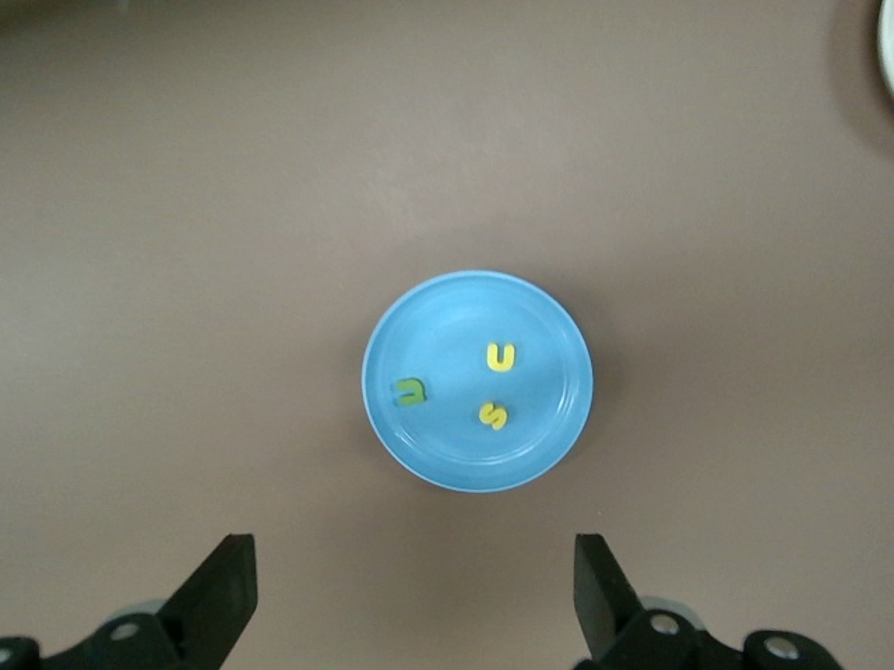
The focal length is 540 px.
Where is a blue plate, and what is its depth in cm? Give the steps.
Location: (479, 370)
Edges: (403, 295), (551, 467)
Span in pixels = sqrt((551 - 403)^2 + (467 - 295)^2) = 227 px
True span: about 19.7 cm
Distance from the camera = focal length * true span / span in pixels = 540 * 19.7 / 227 = 46.9 cm
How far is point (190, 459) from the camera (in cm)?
51.8
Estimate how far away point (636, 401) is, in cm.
48.6
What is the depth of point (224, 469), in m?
0.518
